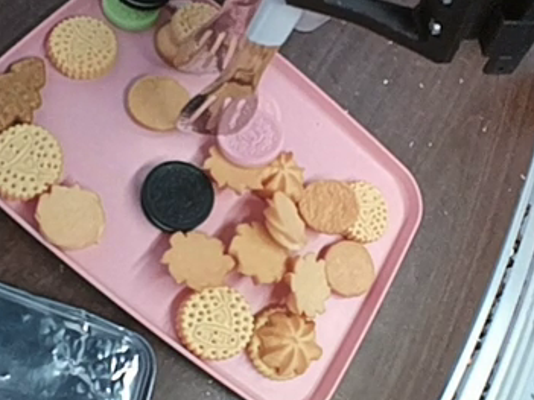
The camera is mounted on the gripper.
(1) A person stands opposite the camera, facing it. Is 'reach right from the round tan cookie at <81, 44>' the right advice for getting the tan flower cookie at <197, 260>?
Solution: No.
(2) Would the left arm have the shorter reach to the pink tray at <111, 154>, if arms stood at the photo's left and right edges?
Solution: Yes.
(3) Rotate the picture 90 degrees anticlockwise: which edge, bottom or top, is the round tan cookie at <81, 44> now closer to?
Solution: Bottom.
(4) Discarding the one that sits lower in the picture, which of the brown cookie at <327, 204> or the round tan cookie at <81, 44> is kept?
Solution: The round tan cookie.
